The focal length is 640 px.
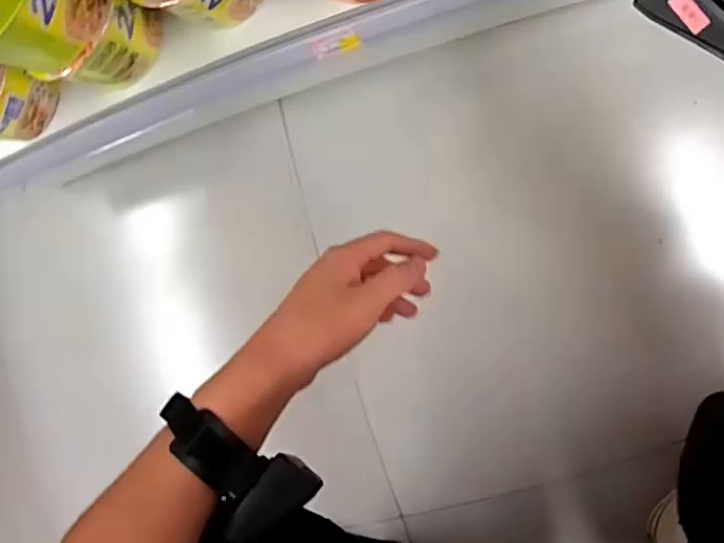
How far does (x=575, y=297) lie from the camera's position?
71.9 cm

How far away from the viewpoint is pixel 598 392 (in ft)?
2.29

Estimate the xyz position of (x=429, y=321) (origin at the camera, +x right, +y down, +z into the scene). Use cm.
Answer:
(7.8, 5.9, 74.3)

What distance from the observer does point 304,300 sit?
407mm

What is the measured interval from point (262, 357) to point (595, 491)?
1.613 feet

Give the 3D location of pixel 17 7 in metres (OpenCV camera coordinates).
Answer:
(-0.282, -0.191, 0.424)

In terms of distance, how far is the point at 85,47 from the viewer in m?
0.53

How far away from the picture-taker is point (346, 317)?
0.40 m

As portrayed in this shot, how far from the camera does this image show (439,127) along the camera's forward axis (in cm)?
74.3

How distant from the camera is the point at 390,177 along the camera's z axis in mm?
752

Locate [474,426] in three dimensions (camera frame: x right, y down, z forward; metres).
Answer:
(0.126, 0.183, 0.729)

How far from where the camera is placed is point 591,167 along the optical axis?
0.71 m

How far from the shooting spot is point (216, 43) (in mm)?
609

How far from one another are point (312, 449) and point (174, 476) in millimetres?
443
